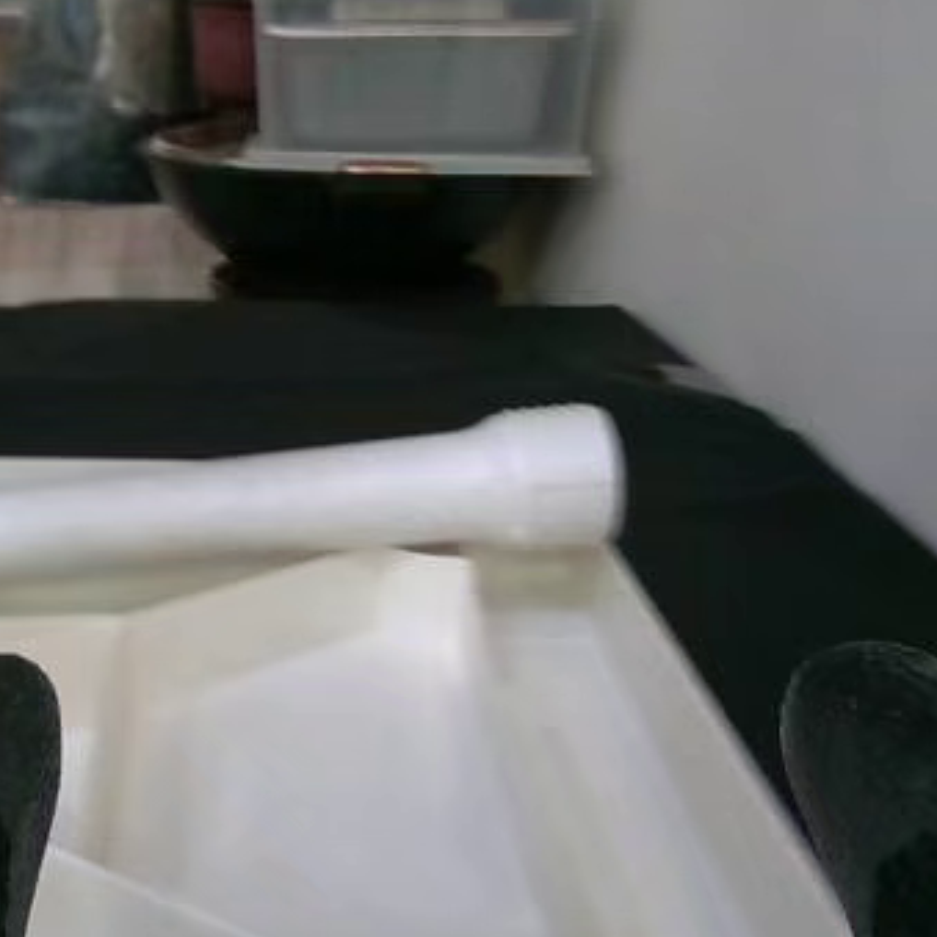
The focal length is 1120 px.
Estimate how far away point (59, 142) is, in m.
1.087
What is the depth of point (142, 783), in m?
0.290
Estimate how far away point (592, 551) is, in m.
0.364
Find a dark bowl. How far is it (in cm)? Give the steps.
Pixel: (371, 222)
Edges: (155, 178), (486, 243)
Size in the image = √((486 − 155)² + (243 − 178)²) = 337 px
True size ≈ 27.7 cm
Depth = focal length × true size ÷ size in the image = 1120 × 27.7 ÷ 337 = 92.1 cm
